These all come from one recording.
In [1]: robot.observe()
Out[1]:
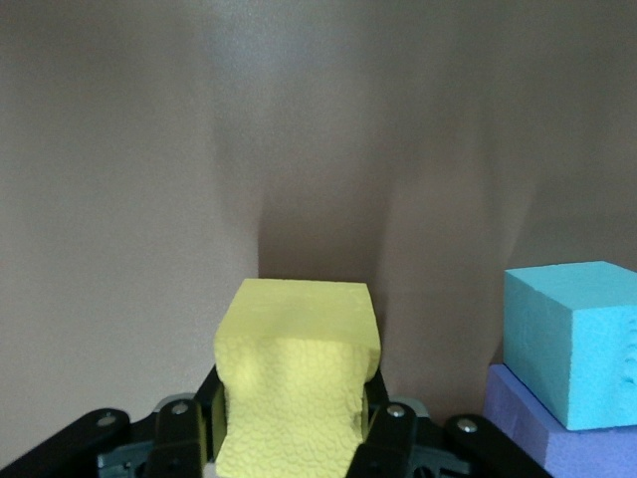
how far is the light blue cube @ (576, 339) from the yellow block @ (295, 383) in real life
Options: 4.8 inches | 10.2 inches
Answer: 4.8 inches
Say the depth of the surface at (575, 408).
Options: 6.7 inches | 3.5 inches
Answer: 6.7 inches
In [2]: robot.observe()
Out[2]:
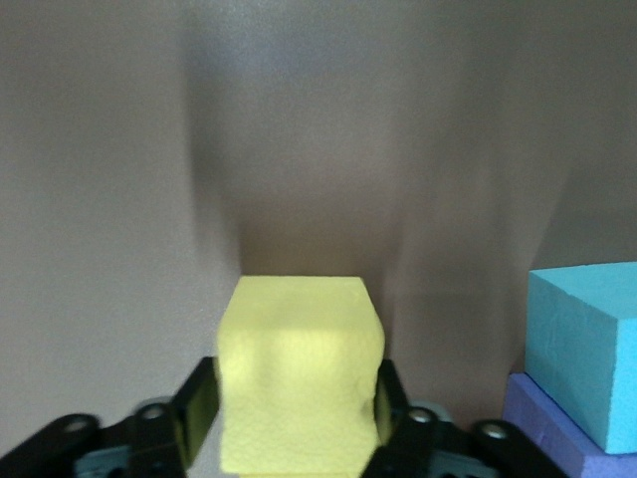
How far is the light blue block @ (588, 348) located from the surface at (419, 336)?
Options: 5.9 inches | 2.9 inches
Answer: 2.9 inches
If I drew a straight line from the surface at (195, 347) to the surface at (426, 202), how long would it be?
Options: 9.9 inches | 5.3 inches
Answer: 5.3 inches
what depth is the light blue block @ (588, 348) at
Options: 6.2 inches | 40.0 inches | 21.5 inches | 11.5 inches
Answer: 6.2 inches
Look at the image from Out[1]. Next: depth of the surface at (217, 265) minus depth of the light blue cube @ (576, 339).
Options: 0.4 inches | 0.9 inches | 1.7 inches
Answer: 1.7 inches
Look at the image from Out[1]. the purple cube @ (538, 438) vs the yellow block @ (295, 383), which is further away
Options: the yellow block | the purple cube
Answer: the purple cube
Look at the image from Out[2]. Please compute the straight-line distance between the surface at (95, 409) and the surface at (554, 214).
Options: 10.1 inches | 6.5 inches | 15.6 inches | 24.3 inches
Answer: 10.1 inches
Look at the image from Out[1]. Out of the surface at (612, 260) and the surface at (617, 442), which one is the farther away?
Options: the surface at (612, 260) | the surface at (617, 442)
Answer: the surface at (612, 260)
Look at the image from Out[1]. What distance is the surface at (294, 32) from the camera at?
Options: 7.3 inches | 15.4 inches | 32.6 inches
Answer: 7.3 inches
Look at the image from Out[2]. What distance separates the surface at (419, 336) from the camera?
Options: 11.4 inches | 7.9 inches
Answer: 7.9 inches
